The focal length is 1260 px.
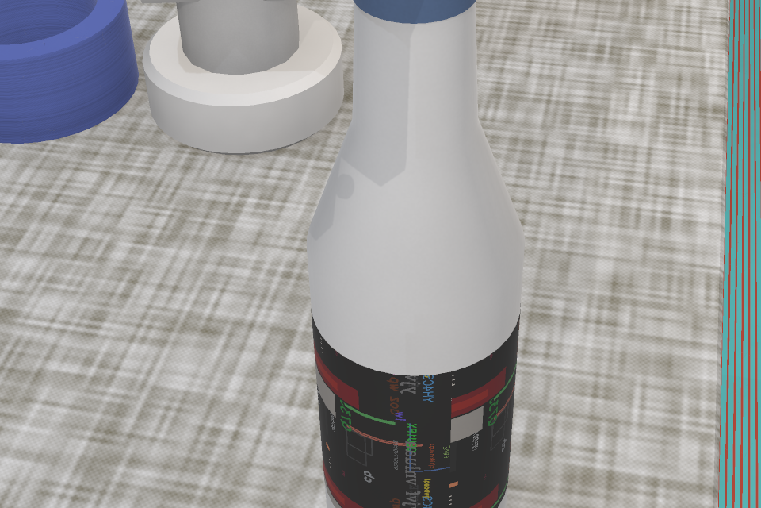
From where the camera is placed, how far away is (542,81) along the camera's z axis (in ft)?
2.143

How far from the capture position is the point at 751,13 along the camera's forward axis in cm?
228.2

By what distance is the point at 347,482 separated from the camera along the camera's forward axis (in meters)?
0.380

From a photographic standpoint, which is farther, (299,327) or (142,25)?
(142,25)

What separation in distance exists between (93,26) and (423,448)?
13.36 inches

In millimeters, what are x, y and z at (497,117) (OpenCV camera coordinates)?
(59, -69, 629)

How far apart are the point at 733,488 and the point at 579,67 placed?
0.938 meters

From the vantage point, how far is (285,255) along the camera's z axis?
552 mm

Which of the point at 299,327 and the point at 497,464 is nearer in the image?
the point at 497,464

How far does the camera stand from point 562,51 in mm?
675

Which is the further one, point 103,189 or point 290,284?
point 103,189

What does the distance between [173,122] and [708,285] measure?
10.29 inches

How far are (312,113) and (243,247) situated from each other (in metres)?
0.087

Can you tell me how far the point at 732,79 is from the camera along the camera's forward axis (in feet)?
6.955

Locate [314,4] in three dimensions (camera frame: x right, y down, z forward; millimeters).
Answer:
(-38, -143, 718)

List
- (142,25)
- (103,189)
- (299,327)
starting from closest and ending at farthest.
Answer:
(299,327) < (103,189) < (142,25)

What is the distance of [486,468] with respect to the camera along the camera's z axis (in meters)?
0.375

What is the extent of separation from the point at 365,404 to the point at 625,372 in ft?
0.578

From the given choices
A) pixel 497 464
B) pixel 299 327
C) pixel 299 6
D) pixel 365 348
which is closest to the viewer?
pixel 365 348

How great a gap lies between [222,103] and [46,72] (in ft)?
0.288

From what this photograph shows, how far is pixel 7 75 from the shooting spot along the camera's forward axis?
59.5cm

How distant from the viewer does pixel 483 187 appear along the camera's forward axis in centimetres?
31.9

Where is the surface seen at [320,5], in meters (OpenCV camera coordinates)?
(-0.034, -0.142, 0.718)
